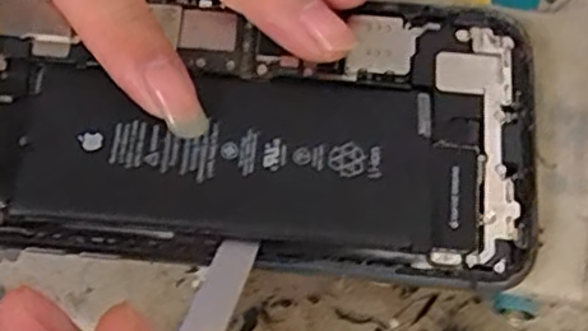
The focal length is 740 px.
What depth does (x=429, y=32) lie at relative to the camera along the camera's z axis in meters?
0.20

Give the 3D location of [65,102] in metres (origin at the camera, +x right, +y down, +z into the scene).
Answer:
(-0.058, -0.016, 0.188)

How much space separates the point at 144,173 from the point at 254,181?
2.7 cm

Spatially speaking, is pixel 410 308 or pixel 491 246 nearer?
pixel 491 246

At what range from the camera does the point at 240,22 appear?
19.7 centimetres

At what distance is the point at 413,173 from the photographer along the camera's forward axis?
181mm

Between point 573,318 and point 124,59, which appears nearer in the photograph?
point 124,59

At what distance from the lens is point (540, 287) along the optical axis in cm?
17.8

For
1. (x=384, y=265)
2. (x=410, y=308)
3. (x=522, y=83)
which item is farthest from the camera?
(x=410, y=308)

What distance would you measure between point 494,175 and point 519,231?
1.5 centimetres

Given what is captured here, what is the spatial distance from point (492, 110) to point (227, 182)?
0.07 metres

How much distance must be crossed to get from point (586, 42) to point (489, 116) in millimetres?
42

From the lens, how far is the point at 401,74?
19.3 cm

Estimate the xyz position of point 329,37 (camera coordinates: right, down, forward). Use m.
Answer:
(0.009, -0.031, 0.185)

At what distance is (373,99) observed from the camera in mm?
191

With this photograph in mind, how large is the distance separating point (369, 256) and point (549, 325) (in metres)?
0.09

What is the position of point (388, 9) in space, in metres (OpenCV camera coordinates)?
(0.024, -0.041, 0.199)

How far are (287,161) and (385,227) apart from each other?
2.8cm

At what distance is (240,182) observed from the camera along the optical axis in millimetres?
178

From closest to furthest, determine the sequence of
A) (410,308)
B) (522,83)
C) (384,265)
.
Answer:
(384,265) < (522,83) < (410,308)

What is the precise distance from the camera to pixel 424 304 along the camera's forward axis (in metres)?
0.23

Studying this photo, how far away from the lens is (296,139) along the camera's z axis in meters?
0.18

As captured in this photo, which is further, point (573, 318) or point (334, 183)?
point (573, 318)
